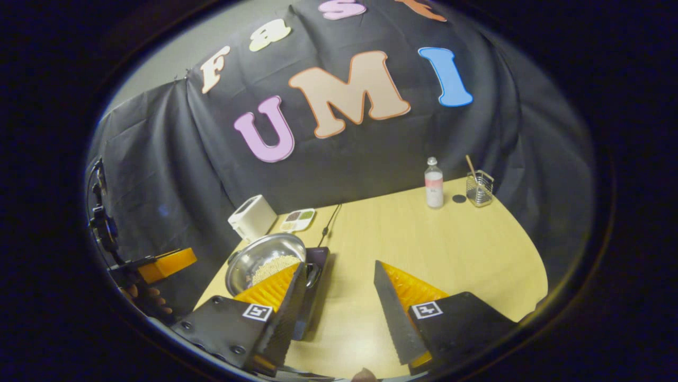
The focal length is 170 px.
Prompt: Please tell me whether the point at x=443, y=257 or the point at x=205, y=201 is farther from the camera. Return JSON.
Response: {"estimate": "point at x=205, y=201"}

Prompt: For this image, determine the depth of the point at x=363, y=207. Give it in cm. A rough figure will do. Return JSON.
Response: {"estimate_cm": 44}

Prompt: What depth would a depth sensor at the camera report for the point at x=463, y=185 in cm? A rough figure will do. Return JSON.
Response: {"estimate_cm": 38}

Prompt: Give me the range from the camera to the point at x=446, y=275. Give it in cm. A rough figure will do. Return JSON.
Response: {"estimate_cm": 19}

